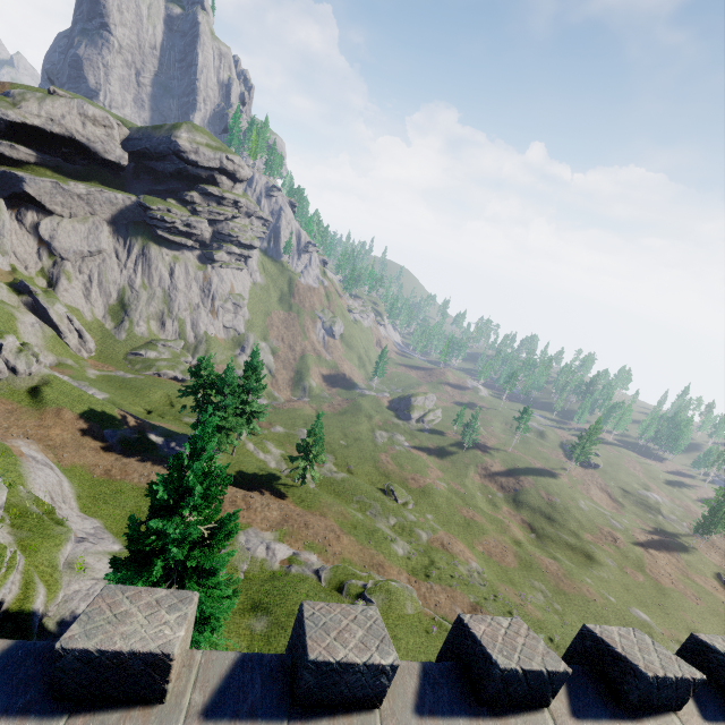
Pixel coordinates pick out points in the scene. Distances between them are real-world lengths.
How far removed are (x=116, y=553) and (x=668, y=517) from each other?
101m

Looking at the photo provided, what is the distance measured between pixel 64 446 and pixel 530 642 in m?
41.0

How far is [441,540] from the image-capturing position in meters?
46.5

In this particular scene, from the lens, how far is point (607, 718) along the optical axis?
6.16 m

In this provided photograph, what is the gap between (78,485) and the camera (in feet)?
99.2

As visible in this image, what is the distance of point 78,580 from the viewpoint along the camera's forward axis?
2003 centimetres

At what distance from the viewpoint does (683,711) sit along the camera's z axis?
664 cm

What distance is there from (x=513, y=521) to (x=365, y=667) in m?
69.8

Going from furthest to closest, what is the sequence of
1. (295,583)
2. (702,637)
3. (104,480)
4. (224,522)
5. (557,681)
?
(104,480) > (295,583) > (224,522) > (702,637) > (557,681)

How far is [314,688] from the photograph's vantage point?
198 inches

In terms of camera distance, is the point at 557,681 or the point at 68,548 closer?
the point at 557,681

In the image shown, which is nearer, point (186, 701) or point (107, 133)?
point (186, 701)

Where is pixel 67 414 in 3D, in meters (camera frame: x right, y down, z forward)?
(-29.26, 5.11, 35.94)

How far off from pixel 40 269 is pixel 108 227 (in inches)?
542

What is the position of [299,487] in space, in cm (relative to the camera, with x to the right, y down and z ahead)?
(-778, 1550, 4488)

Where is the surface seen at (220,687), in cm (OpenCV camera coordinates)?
(-200, 457, 510)

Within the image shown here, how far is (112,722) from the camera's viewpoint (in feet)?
14.7

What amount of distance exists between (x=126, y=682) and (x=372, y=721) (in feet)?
11.1

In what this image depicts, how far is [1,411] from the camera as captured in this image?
32.9m

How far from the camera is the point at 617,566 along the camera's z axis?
187 feet

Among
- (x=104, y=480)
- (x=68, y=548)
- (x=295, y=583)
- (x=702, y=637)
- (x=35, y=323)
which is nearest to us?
(x=702, y=637)

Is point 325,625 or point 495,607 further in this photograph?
point 495,607

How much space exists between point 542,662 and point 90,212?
85.2 meters
